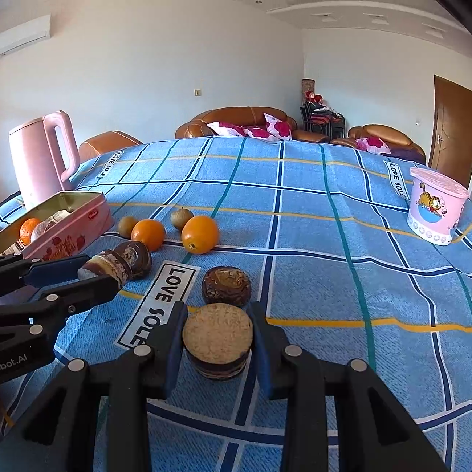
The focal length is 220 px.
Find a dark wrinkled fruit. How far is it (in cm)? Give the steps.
Position in the image: (223, 284)
Opposite edges: (202, 283), (251, 287)
Apparent size = √((251 - 202)² + (287 - 283)²) = 49 px
True size ≈ 3.5 cm
Depth = focal length × true size / apparent size = 220 × 3.5 / 49 = 15.7 cm
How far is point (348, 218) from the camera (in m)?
0.243
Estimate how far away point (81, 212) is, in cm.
23.2
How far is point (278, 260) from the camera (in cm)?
19.6
